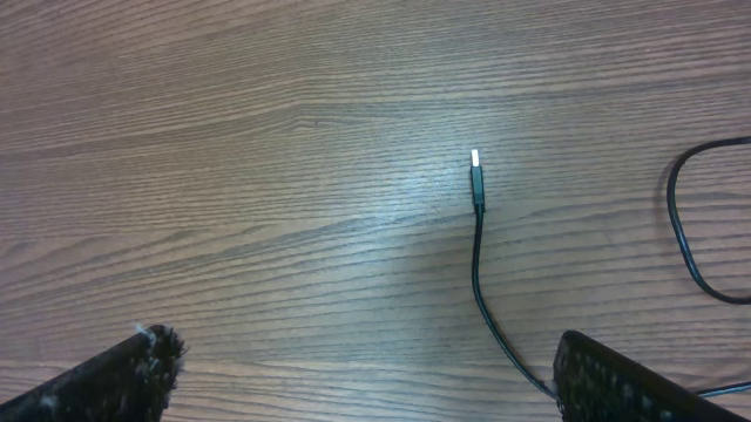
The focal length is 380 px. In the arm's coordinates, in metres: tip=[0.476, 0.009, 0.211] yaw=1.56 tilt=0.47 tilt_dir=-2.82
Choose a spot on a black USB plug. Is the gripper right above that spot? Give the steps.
Black USB plug: pixel (475, 174)
Where the gripper would land: (416, 255)
Gap right in the image: about 0.045 m
Gap up in the image: about 0.064 m
Image right, in the arm's axes = (cos(yaw), sin(yaw)) = (cos(1.56), sin(1.56)) = (0.011, 1.000)
Image up, in the arm's axes = (-sin(yaw), cos(yaw)) = (-1.000, 0.011)
Move = gap right * image right + gap up * image up = 0.045 * (0.011, 1.000) + 0.064 * (-1.000, 0.011) = (-0.064, 0.046) m
Goal = tip + move = (0.476, 0.009) + (-0.064, 0.046) = (0.412, 0.055) m
Distance to move = sqrt((-0.064)^2 + 0.046^2) = 0.079 m
Lined up (within 0.02 m)? 0.079 >= 0.02, so no
